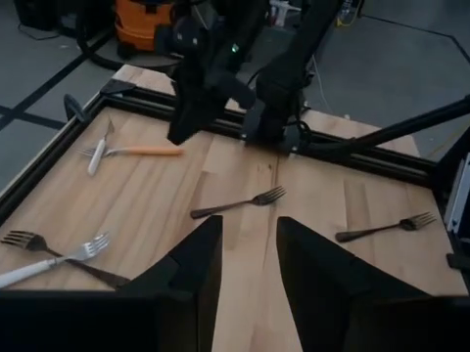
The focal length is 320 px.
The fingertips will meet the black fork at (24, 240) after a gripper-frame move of 295 mm to the left, 177 mm down and 290 mm forward.
